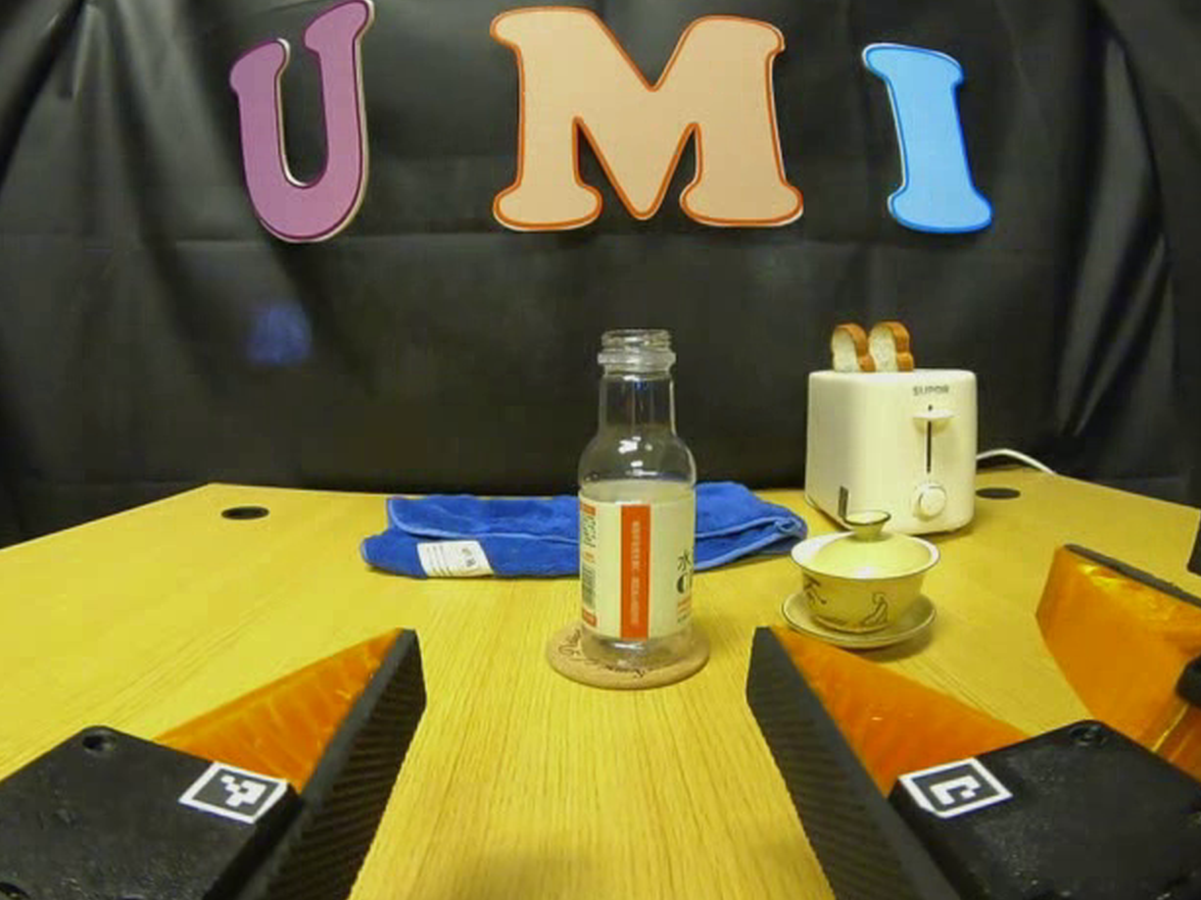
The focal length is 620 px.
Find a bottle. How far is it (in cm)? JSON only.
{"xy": [639, 469], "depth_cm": 29.1}
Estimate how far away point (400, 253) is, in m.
0.662
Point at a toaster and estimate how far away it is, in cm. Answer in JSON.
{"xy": [892, 420], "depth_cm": 46.8}
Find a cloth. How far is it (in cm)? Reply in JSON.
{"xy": [518, 528], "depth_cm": 49.6}
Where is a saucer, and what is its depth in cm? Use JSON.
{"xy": [910, 626], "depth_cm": 28.0}
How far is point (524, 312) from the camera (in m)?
0.671
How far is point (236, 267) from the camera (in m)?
0.673
